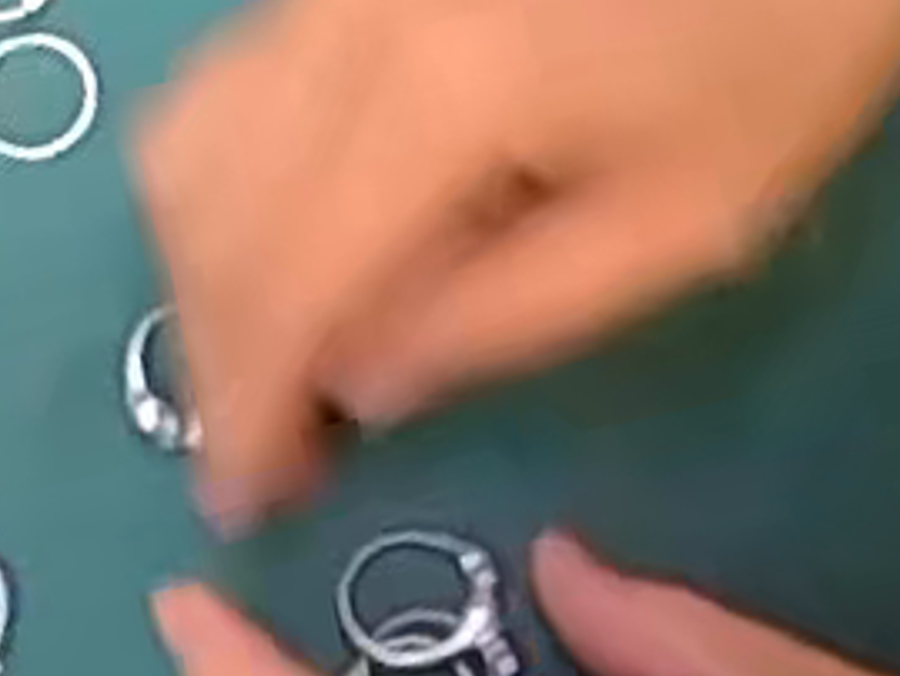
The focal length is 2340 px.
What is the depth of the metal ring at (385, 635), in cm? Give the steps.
Edges: (335, 598), (495, 598)
Actual size ≈ 2.3 cm
Apparent size = 495 − 335 = 160 px
Distance = focal length × actual size / apparent size = 2340 × 2.3 / 160 = 33.6 cm
